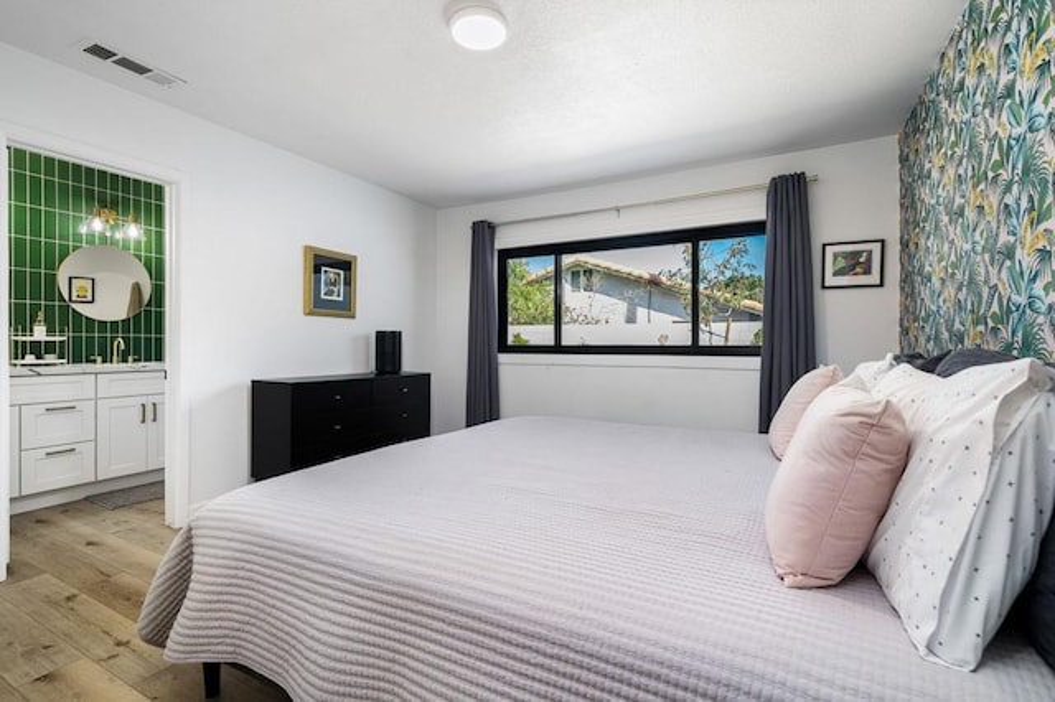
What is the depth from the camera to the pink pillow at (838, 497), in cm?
99.4
